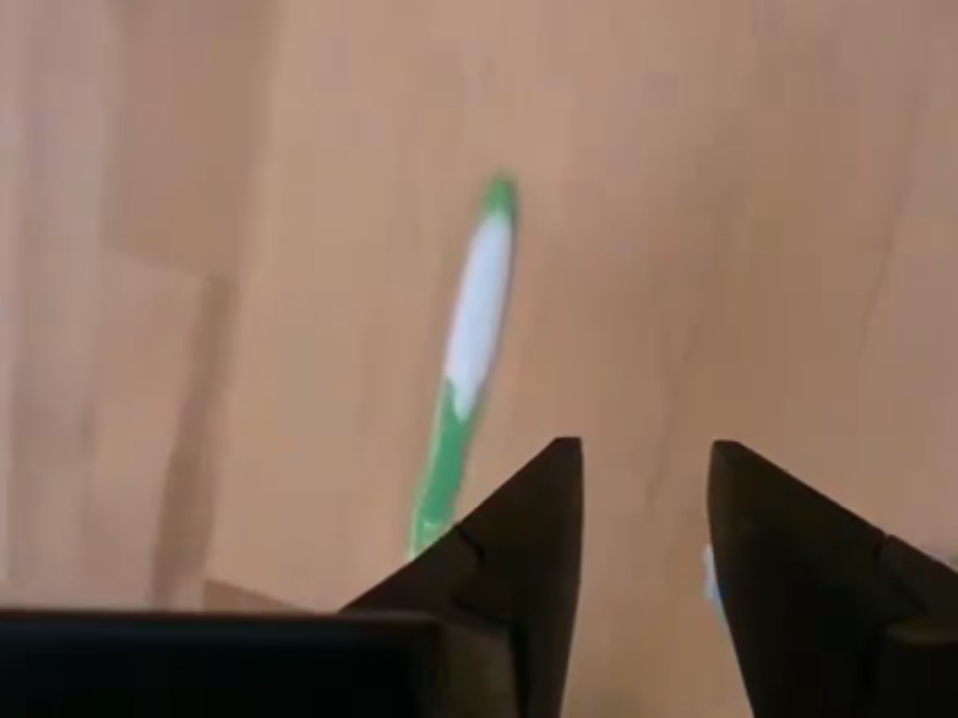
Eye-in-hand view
To grasp the green-white toothbrush at (490, 252), the jaws have to slide left.
Along the gripper's pointing direction, the green-white toothbrush at (490, 252) lies ahead of the fingertips by 4.6 in.
